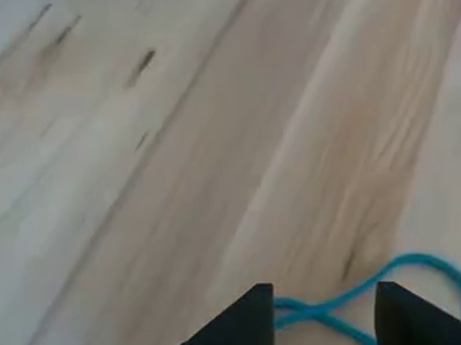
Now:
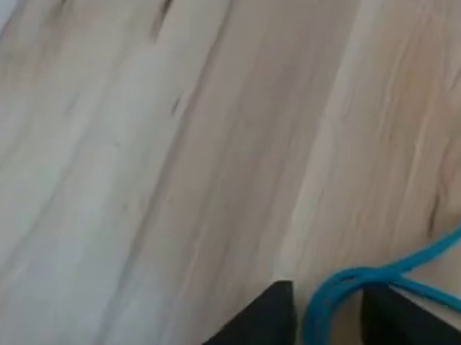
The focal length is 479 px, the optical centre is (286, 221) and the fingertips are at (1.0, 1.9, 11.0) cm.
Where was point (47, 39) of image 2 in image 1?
[34, 73]
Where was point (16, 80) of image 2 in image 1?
[0, 103]
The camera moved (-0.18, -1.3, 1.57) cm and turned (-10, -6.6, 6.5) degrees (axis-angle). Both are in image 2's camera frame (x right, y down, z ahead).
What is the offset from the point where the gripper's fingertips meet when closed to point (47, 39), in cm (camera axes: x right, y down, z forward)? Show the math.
In image 1: (34, 73)
Lens distortion: small
Corrected for the turn = (34, 73) rotated by (10, 6.6, -6.5) degrees = (67, 14)
Shift in y = 14 - 39 = -25 px
Pixels from centre = 14 - 221 = -207 px
Depth = (focal length × move down - pixels from centre × move ahead) / shift = (479 × (-1.3) - (-207) × 1.57) / (-25) = (-622.7 - (-324.99)) / (-25) = -297.71 / (-25) = 11.9 cm
Right of the camera = (x - centre x) × depth / focal length = (47 - 286) × 11.9 / 479 = -5.9 cm
Down from the camera = (y - centre y) × depth / focal length = (39 - 221) × 11.9 / 479 = -4.5 cm
Offset = (right, down, depth) - fingertips = (-5.9, -4.5, 11.9) - (1.0, 1.9, 11.0) = (-6.9, -6.4, 0.9) cm
If I closed now, would that point be between the fingertips? no
